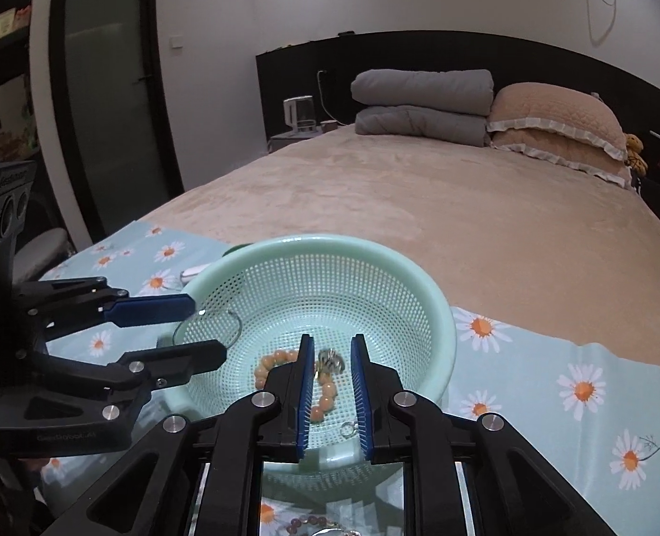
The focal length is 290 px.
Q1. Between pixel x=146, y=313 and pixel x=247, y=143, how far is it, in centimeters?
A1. 216.0 cm

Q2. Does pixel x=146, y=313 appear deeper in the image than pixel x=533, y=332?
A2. nope

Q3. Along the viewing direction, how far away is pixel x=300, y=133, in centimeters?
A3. 161.7 cm

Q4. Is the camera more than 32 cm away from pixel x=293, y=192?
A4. yep

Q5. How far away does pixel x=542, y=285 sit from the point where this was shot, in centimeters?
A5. 30.2 cm

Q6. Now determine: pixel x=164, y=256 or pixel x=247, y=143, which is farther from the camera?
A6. pixel x=247, y=143

